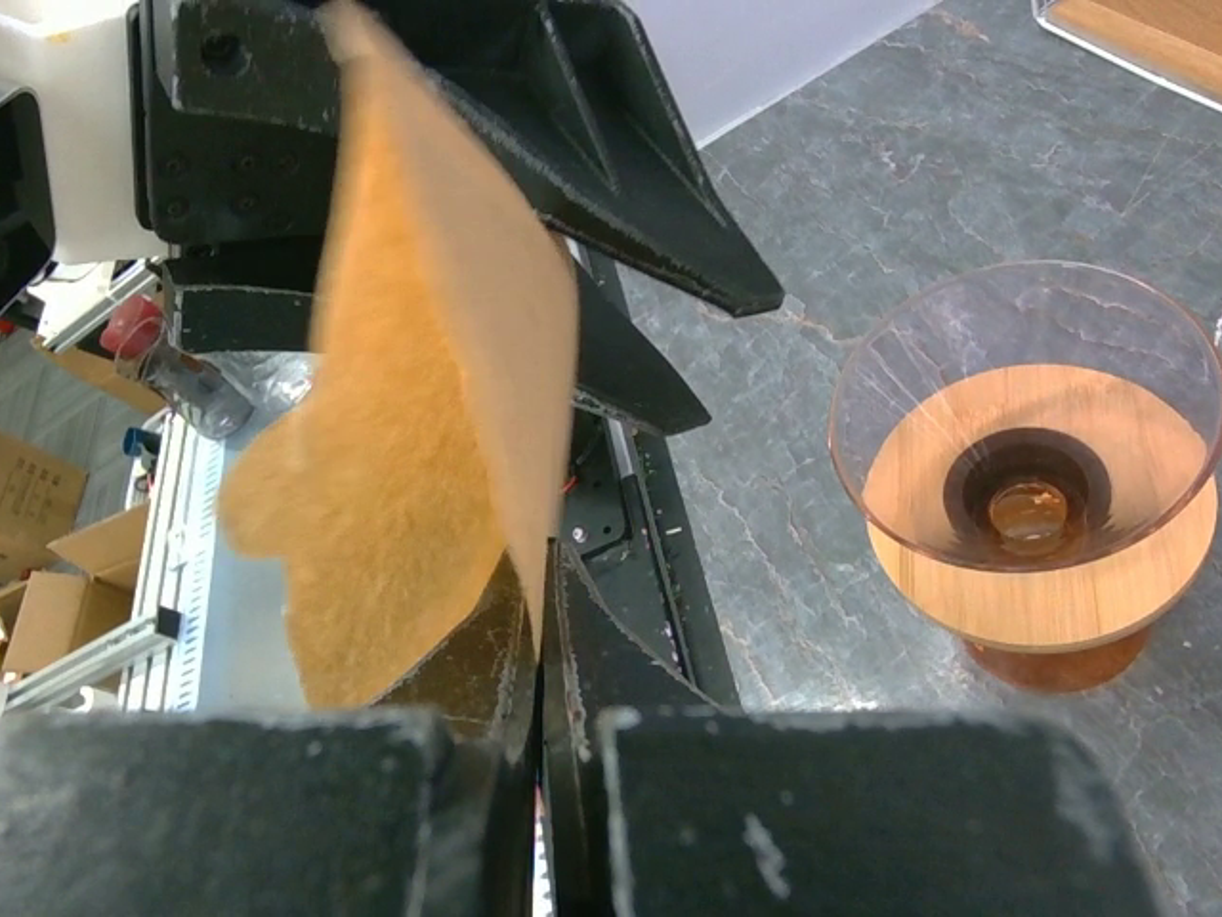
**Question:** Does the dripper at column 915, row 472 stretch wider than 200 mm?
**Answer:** no

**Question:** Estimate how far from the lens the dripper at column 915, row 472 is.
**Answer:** About 13.6 in from the camera.

